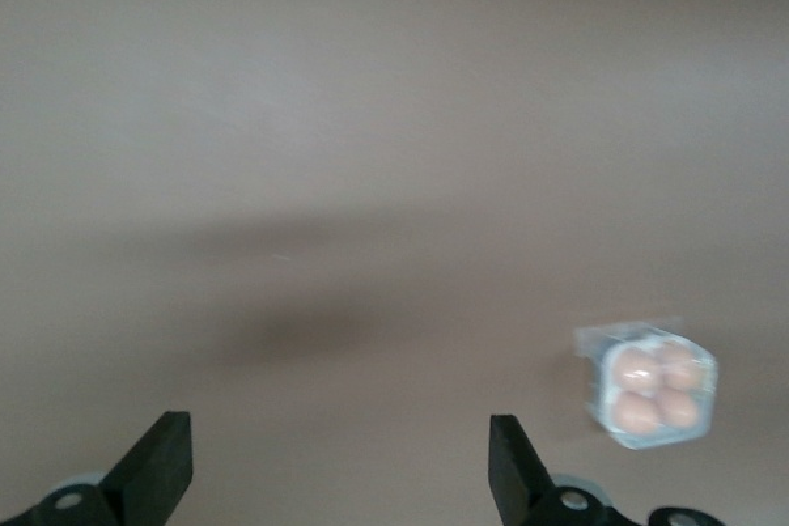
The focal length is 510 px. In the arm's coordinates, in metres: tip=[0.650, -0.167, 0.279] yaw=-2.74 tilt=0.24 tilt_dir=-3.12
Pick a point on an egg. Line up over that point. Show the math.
Egg: at (636, 416)
Going straight down, the gripper lands at: (290, 250)
Offset right in the image ≈ 0.319 m
Offset up in the image ≈ -0.175 m
Image right, in the arm's axes = (cos(yaw), sin(yaw)) = (cos(-2.74), sin(-2.74)) = (-0.920, -0.391)
Image up, in the arm's axes = (-sin(yaw), cos(yaw)) = (0.391, -0.920)
Move = offset right * image right + offset up * image up = 0.319 * (-0.920, -0.391) + (-0.175) * (0.391, -0.920) = (-0.362, 0.036) m
Goal = tip + move = (0.650, -0.167) + (-0.362, 0.036) = (0.288, -0.131) m
Distance to move = sqrt((-0.362)^2 + 0.036^2) = 0.364 m
Lined up already (within 0.02 m)? 0.364 >= 0.02, so no
